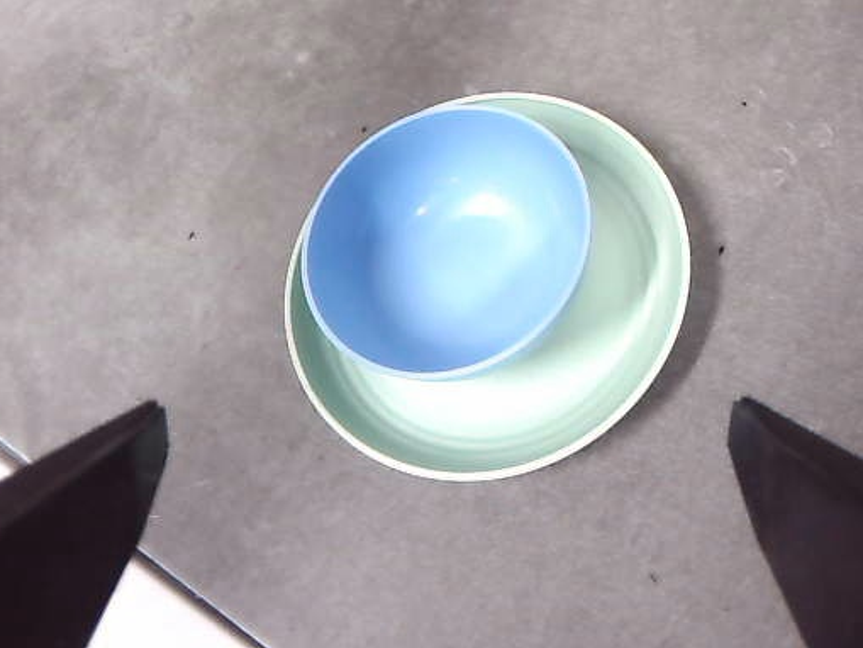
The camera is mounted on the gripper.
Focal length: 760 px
[request] Looking at this frame, should the TCP go left to align with the plate at (504, 421)? Yes or no?
[reply] No.
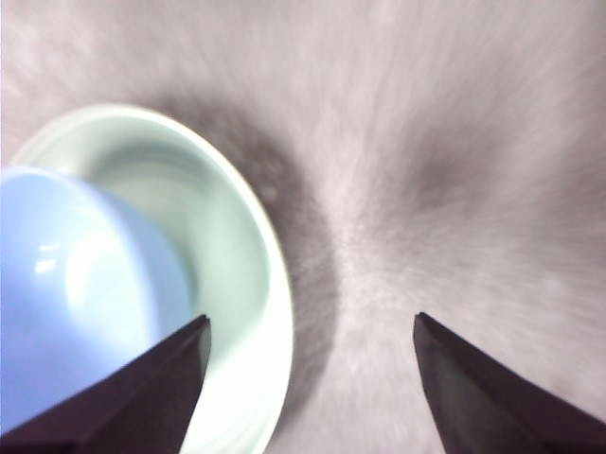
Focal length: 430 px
[request] Looking at this frame, should the TCP go left to align with the plate at (133, 151)? Yes or no?
[reply] Yes.
